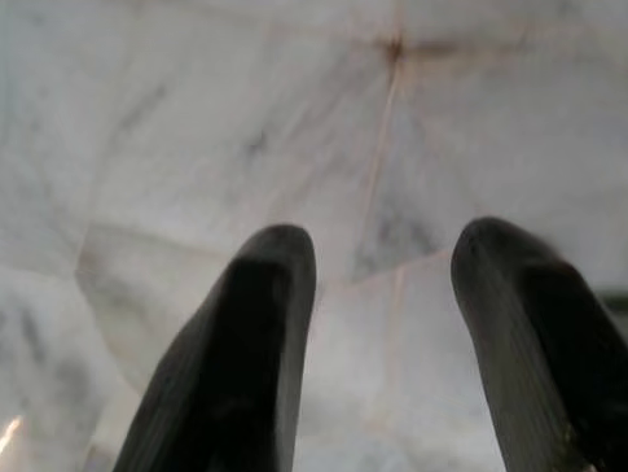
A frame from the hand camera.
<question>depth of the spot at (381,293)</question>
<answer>About 677 millimetres.</answer>
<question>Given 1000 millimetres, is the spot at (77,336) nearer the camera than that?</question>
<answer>Yes.</answer>
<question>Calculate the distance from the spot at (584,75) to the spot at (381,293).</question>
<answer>About 373 millimetres.</answer>
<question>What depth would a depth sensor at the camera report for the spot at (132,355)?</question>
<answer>About 762 millimetres.</answer>
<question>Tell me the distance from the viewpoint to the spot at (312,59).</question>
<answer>About 699 millimetres.</answer>
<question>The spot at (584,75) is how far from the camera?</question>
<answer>About 622 millimetres.</answer>
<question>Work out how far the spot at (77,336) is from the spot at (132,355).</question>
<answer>About 93 millimetres.</answer>
